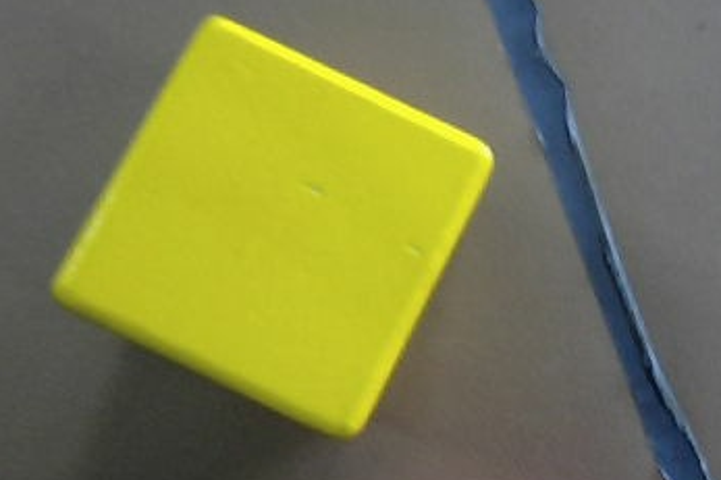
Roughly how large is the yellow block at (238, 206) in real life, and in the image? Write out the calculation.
Actual span ≈ 4.9 cm
Edge pixels: (128, 151), (427, 300)
Span in the image = √((427 - 128)² + (300 - 151)²) = 334 px
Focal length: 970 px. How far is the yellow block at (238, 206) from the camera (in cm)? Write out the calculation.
Distance from the camera = focal length × actual span / span in the image = 970 × 4.9 / 334 = 14.2 cm
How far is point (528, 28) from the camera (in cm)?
19.9
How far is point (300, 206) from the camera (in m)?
0.143
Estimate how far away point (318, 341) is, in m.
0.141
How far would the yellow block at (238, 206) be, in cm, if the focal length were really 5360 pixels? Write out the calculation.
Distance from the camera = focal length × actual span / span in the image = 5360 × 4.9 / 334 = 78.6 cm
